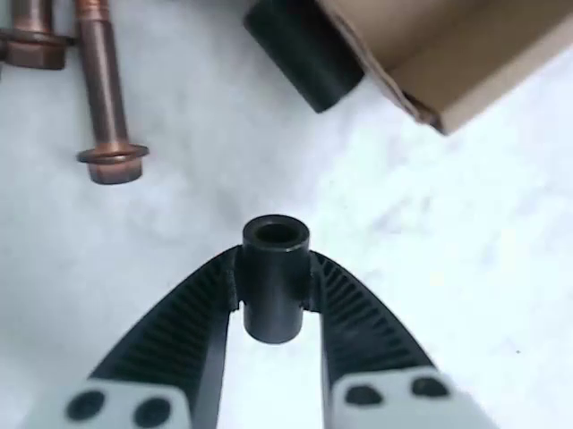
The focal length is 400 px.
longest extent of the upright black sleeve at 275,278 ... 4.2 cm.
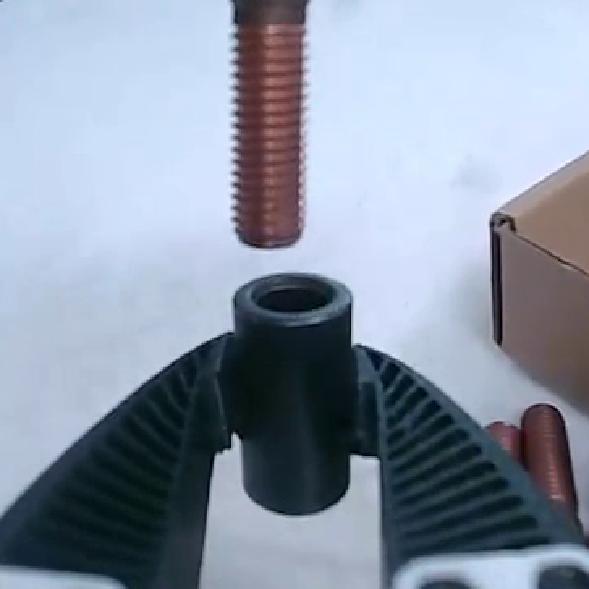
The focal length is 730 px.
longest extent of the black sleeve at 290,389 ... 4.2 cm.
